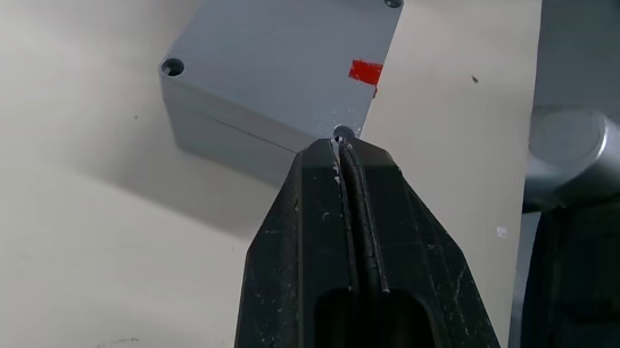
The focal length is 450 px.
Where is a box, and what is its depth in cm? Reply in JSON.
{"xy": [277, 60], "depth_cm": 15.9}
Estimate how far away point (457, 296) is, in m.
0.06
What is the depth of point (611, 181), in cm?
34.5
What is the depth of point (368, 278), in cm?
6.1
